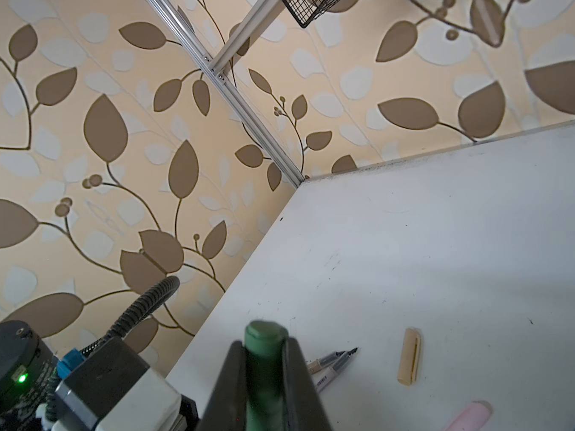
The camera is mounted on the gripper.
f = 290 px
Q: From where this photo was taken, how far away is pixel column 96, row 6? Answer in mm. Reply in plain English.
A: I'd say 640 millimeters.
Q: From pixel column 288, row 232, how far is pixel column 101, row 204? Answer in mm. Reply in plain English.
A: I get 462 millimeters.
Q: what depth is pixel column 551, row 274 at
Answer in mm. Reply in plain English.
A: 324 millimeters, roughly.
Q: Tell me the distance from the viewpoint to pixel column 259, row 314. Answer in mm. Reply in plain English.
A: Looks like 592 millimeters.
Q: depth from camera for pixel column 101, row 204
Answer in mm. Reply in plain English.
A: I'd say 646 millimeters.
